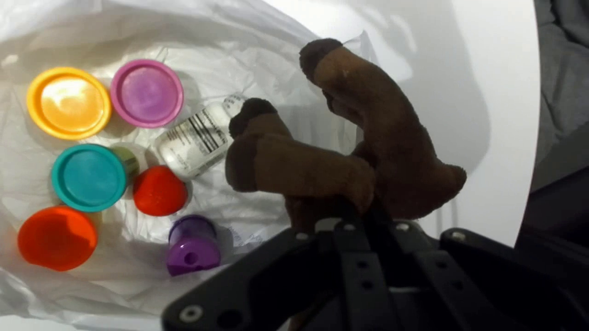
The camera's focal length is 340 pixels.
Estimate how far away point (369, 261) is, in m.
0.099
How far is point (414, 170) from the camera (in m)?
0.157
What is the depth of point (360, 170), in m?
0.145
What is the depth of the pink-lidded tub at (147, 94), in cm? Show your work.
Physical span ≈ 5.1 cm
Edges: (146, 59), (146, 128)
Span in pixels = 128 − 59 = 69 px
Distance = focal length × physical span ÷ span in pixels = 340 × 5.1 ÷ 69 = 25.1 cm
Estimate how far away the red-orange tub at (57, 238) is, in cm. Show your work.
Physical span ≈ 4.8 cm
Edges: (48, 268), (66, 206)
Span in pixels = √((66 − 48)² + (268 − 206)²) = 65 px
Distance = focal length × physical span ÷ span in pixels = 340 × 4.8 ÷ 65 = 25.1 cm
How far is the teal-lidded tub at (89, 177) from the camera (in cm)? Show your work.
Physical span ≈ 5.0 cm
Edges: (89, 144), (89, 212)
Span in pixels = 212 − 144 = 68 px
Distance = focal length × physical span ÷ span in pixels = 340 × 5.0 ÷ 68 = 25.0 cm
